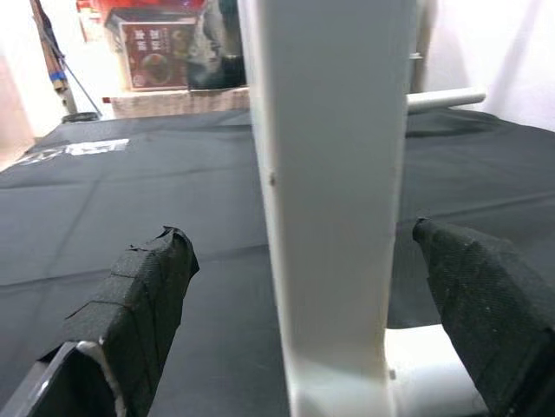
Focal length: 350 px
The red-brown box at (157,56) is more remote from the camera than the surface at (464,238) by 38 inches.
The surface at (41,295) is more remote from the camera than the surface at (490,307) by 7 inches.
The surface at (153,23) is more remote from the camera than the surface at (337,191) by 36 inches.
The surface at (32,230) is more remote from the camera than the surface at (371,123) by 9 inches.
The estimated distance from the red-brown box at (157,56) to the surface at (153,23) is 4 inches.
